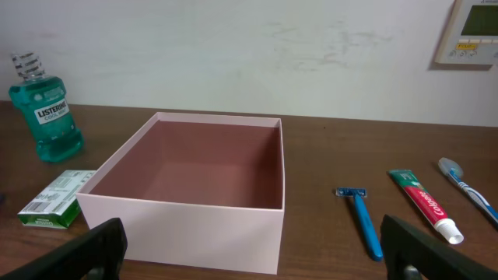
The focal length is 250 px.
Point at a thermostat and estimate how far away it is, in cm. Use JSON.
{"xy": [469, 43], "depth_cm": 49.5}
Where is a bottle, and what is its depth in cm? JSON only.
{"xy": [36, 94], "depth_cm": 38.5}
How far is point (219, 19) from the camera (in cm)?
53.8
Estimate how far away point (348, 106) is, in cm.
60.4
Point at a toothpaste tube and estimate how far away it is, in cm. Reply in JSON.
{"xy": [403, 177], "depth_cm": 39.0}
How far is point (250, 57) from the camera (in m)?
0.572
